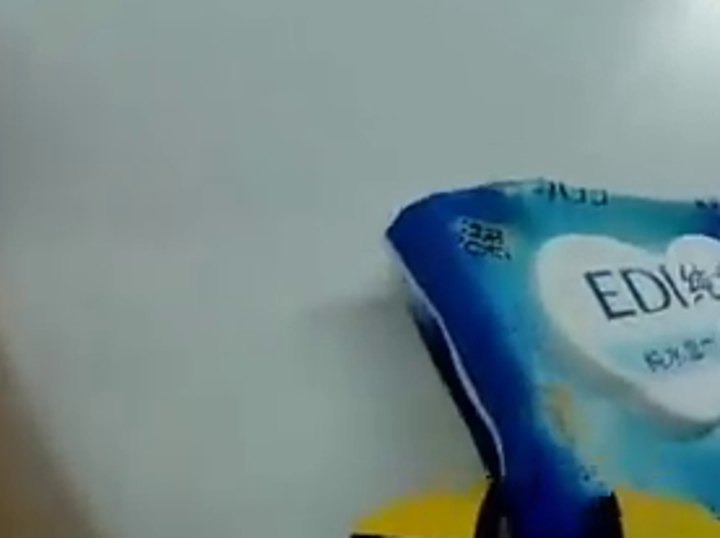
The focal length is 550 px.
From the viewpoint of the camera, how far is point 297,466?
5.61 inches

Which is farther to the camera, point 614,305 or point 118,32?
point 118,32

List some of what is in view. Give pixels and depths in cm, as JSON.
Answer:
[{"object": "white table", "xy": [217, 133], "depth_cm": 19.9}]

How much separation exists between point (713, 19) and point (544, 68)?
1.183 ft

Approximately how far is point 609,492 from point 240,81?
198 mm

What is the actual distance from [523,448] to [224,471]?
0.256ft

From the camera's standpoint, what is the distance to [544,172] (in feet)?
0.759

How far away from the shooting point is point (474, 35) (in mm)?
283

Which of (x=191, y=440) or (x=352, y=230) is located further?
(x=352, y=230)

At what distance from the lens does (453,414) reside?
0.160m

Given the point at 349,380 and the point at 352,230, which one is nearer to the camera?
the point at 349,380

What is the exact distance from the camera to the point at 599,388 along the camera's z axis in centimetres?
12.6

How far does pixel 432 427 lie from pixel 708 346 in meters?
0.087

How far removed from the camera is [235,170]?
0.192 meters

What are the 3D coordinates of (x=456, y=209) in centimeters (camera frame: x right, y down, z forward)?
(2.7, -1.6, 15.0)

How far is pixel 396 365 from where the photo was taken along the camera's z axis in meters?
0.166

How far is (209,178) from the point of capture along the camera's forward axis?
18.8cm

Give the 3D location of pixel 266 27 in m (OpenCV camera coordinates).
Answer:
(-0.051, -0.110, 0.240)
